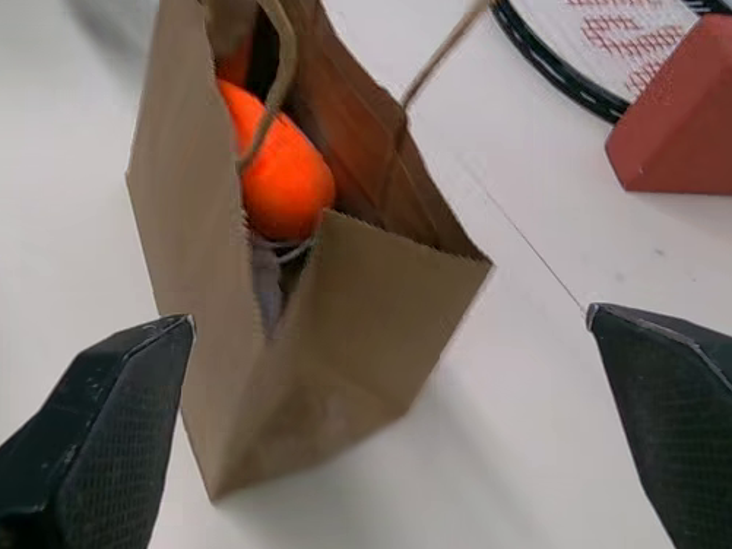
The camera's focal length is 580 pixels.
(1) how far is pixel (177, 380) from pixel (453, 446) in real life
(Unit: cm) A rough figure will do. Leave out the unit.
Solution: 22
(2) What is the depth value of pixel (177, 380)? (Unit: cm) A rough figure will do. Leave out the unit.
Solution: 9
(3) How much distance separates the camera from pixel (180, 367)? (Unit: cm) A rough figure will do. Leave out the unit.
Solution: 9
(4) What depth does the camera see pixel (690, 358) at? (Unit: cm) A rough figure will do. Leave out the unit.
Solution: 8
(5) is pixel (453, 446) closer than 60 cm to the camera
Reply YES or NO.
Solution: YES
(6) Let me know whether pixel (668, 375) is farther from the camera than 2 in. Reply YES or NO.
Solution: YES
